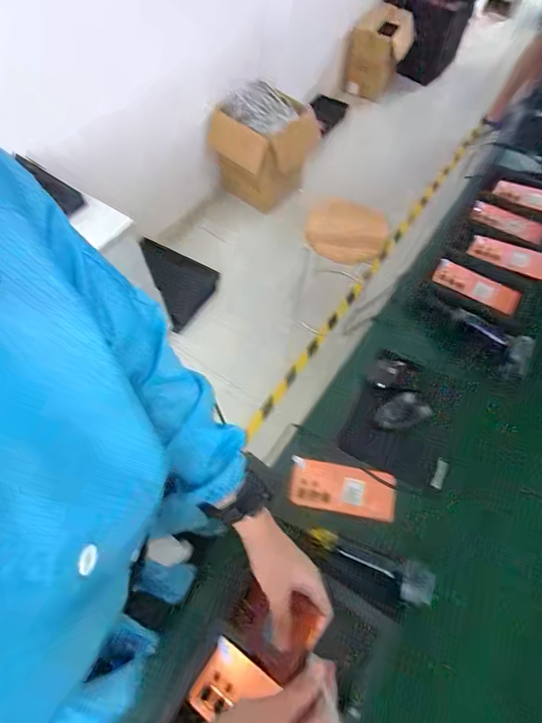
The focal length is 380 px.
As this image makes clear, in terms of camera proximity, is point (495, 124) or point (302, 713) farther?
point (495, 124)

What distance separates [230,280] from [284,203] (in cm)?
43.9

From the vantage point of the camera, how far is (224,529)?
56.9 cm

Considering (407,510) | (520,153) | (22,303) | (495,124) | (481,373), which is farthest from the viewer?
(495,124)

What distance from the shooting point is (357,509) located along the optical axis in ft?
1.998

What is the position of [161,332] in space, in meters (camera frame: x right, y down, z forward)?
(-0.110, -0.029, 0.386)

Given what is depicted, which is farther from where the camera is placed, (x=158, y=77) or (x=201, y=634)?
(x=158, y=77)

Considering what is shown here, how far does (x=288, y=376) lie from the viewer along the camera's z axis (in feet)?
4.795

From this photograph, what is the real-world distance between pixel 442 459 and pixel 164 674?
50.6cm

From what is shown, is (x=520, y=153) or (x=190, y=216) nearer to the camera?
(x=520, y=153)

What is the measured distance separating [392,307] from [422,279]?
86 mm

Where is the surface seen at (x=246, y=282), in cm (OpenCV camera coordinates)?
(-11.5, -39.0, 185.6)

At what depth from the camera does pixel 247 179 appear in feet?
5.639

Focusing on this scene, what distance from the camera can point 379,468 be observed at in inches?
25.51

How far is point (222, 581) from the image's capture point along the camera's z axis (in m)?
0.533

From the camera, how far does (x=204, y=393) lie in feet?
1.489

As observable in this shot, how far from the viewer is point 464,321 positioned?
74.4 cm

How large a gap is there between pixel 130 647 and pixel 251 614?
161 millimetres

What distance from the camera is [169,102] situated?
5.698ft

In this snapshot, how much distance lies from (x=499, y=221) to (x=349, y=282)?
0.852 m

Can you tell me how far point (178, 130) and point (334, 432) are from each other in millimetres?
1735

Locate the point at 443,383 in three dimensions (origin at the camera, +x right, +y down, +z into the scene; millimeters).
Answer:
(325, 42, 695)

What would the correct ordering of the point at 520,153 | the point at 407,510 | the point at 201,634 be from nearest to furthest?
the point at 201,634, the point at 407,510, the point at 520,153
